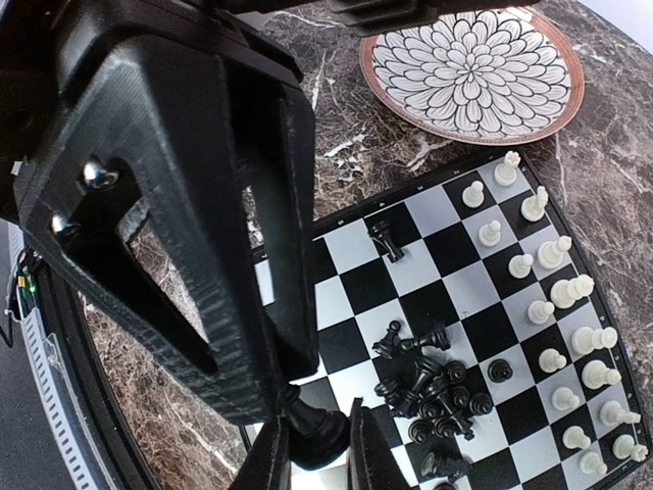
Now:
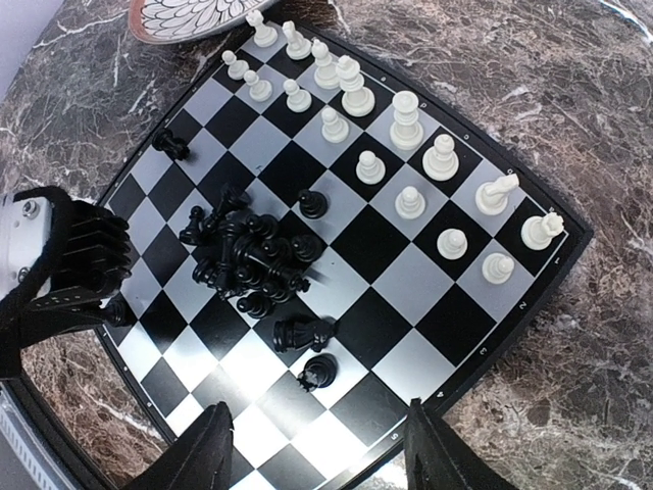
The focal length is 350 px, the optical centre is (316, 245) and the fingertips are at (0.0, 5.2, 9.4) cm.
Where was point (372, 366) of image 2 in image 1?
out of view
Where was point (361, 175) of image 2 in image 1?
[542, 363]
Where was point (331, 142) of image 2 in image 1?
[531, 321]
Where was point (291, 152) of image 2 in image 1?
[496, 313]
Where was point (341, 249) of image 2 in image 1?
[501, 412]
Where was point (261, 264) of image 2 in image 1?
[447, 410]
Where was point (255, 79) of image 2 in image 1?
[493, 225]
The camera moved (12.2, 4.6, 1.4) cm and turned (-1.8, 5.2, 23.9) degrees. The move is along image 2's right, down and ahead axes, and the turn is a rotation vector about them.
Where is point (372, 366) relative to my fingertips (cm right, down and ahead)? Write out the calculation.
Match in image 1: out of view, so can't triangulate
Depth by eye ~ 17.5 cm
Right of the camera ~ 2.9 cm
Down from the camera ~ 6.4 cm
From the fingertips = (right, down, depth) - fingertips = (2.9, 6.4, 17.5) - (0.0, 5.2, 9.4) = (2.9, 1.2, 8.1) cm
Between the fingers? no
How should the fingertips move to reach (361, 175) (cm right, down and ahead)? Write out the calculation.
Match in image 1: (542, 363)
Lens distortion: too large to triangulate
Depth by eye ~ 18.5 cm
Right of the camera = (x - centre x) * depth / focal length = (361 - 316) * 18.5 / 350 = 2.4 cm
Down from the camera = (y - centre y) * depth / focal length = (175 - 245) * 18.5 / 350 = -3.7 cm
From the fingertips = (right, down, depth) - fingertips = (2.4, -3.7, 18.5) - (0.0, 5.2, 9.4) = (2.4, -8.9, 9.1) cm
Between the fingers? no
